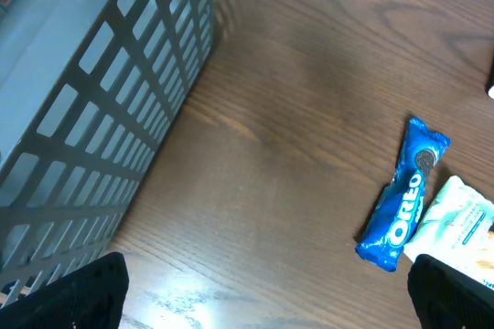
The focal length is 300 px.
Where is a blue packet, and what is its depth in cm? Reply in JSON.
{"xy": [395, 217], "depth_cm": 34.2}
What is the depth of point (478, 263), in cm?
35.6
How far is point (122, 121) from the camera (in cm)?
22.6
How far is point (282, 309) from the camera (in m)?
0.35
